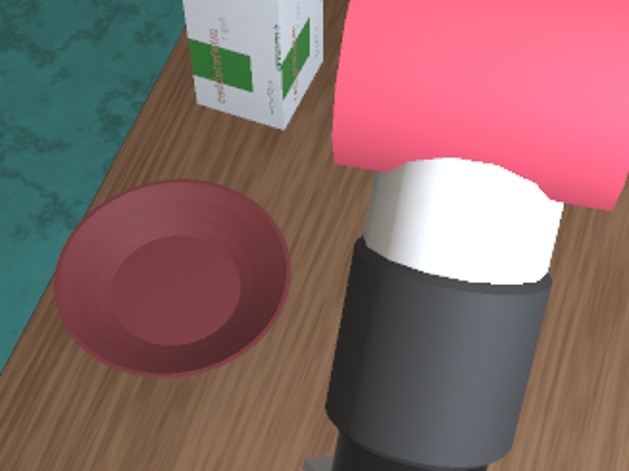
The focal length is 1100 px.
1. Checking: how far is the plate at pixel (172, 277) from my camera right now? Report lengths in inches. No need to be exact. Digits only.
28
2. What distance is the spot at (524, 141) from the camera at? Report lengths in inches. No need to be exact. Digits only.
14
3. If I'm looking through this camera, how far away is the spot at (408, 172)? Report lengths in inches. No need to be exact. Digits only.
15
